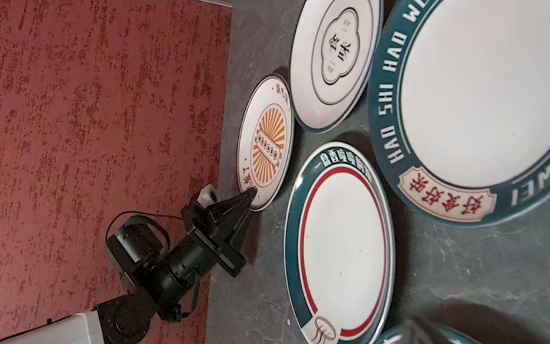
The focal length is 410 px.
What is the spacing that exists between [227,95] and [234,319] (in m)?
0.40

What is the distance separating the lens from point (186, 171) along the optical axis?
2.854 feet

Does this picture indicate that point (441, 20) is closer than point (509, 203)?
No

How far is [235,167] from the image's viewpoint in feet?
2.46

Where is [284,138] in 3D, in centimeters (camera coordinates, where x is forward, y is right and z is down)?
(55.1, 0.8, -4.3)

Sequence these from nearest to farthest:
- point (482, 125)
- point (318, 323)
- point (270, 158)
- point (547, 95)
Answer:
point (547, 95)
point (482, 125)
point (318, 323)
point (270, 158)

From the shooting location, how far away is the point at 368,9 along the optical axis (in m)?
0.41

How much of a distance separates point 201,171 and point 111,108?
0.23m

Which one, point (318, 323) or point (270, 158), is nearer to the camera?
point (318, 323)

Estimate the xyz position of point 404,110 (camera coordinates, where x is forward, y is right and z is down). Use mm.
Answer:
(355, 98, -49)

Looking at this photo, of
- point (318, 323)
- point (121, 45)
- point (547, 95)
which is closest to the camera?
point (547, 95)

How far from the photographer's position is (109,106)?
0.81 meters

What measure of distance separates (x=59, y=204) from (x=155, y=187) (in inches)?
7.55

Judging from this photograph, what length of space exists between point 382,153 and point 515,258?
0.370ft

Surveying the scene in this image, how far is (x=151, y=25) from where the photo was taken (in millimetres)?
858

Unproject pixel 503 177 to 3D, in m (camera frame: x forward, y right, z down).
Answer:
(0.276, 0.128, 0.000)

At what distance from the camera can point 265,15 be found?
68.5 centimetres

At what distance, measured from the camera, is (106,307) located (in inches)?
20.76

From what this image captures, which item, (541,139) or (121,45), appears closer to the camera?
(541,139)

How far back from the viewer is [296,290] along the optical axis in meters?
0.48

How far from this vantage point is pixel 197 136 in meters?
0.88

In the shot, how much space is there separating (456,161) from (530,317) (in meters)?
0.09

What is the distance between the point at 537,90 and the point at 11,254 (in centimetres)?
80.7
